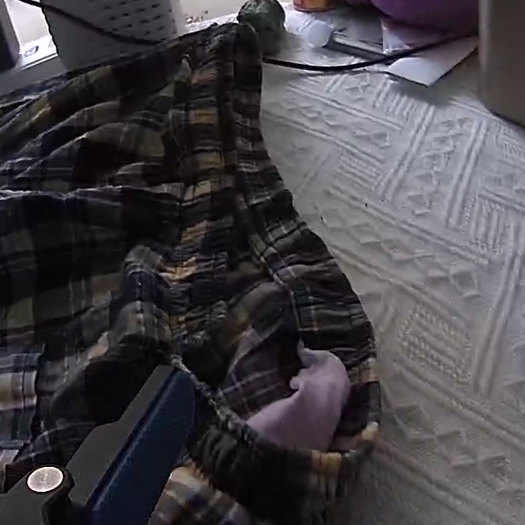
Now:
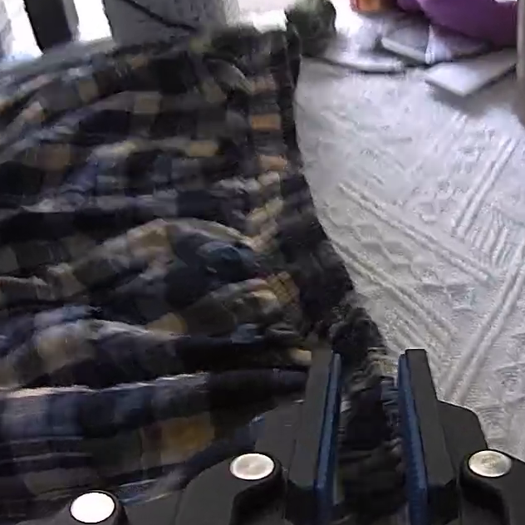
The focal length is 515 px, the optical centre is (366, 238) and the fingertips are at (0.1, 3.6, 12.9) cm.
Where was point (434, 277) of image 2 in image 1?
[438, 268]
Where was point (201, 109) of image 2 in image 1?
[164, 122]
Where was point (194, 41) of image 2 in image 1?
[149, 54]
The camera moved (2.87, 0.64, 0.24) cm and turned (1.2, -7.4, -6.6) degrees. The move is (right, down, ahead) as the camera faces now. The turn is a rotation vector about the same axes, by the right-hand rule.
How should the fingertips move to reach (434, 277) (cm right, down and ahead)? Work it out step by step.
Same point in image 1: (438, 268)
Lens distortion: small
With the camera's turn undone = (438, 268) rotated by (-1.2, 7.4, 6.6) degrees = (503, 292)
Disparity in x = 503 - 434 = 69 px
Pixels from centre = 503 - 366 = 137 px
Depth = (focal length * move right - pixels from centre * move ahead) / disparity = (515 * 2.87 - 137 * 0.24) / 69 = (1478.05 - 32.88) / 69 = 1445.17 / 69 = 20.9 cm
Right of the camera = (x - centre x) * depth / focal length = (434 - 366) * 20.9 / 515 = 2.8 cm
Down from the camera = (y - centre y) * depth / focal length = (277 - 238) * 20.9 / 515 = 1.6 cm
Offset = (right, down, depth) - fingertips = (2.8, 1.6, 20.9) - (0.1, 3.6, 12.9) = (2.7, -2.0, 8.0) cm
Between the fingers? no
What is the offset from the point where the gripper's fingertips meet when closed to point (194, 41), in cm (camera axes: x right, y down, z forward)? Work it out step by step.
Same point in image 1: (149, 54)
Lens distortion: too large to triangulate
Depth by eye ≈ 30.6 cm
Right of the camera ≈ -11.3 cm
Down from the camera ≈ -12.9 cm
Offset = (right, down, depth) - fingertips = (-11.3, -12.9, 30.6) - (0.1, 3.6, 12.9) = (-11.4, -16.5, 17.7) cm
Between the fingers? no
